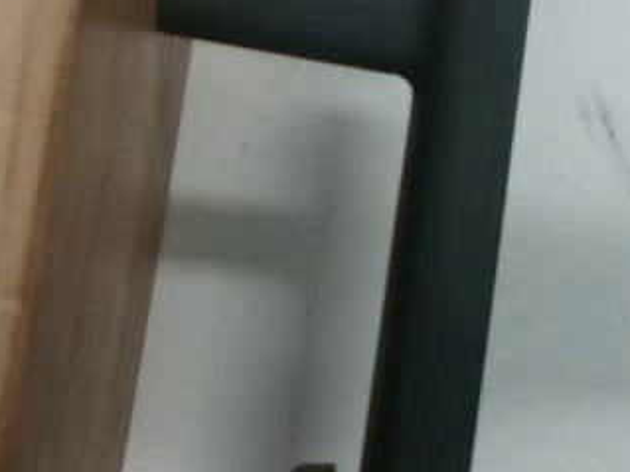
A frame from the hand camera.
What distance is point [261, 236] from the camera at?
A: 0.169 meters B: 0.250 meters
B: 0.250 meters
What is the distance between point [293, 265] and point [180, 97], measured point to point?
A: 0.041 meters B: 0.024 meters
A: 0.041 meters
What's the z-distance of point [293, 265] from the camera?
A: 0.175 meters B: 0.355 meters C: 0.250 meters D: 0.123 meters
C: 0.250 meters
Does point [180, 97] appear closer to the camera than point [204, 24] in this picture?
A: No B: Yes
A: No
Camera distance of point [180, 127]?
A: 0.119 meters B: 0.253 meters C: 0.173 meters D: 0.368 meters
B: 0.253 meters
